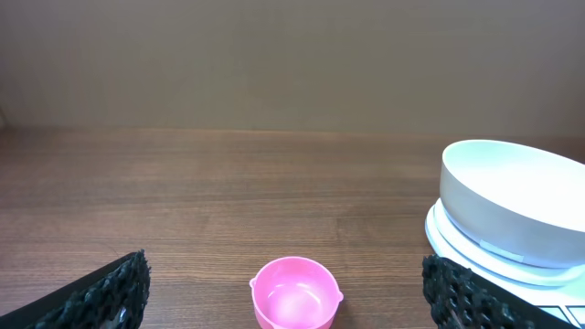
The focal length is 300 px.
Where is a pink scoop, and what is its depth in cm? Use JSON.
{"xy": [297, 296], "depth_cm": 28.0}
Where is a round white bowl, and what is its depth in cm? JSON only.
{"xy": [513, 186], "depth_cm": 36.6}
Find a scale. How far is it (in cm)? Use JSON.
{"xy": [549, 287], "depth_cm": 27.5}
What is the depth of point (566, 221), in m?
0.320
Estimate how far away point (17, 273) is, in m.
0.291
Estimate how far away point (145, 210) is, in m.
0.385
